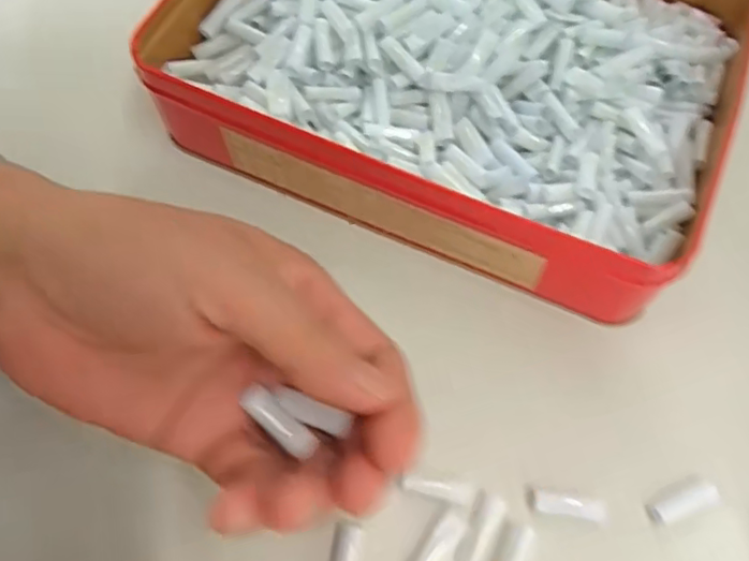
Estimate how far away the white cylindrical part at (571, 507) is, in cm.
23.7
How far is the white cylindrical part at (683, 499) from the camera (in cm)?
24.0
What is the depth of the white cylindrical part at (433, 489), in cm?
23.8
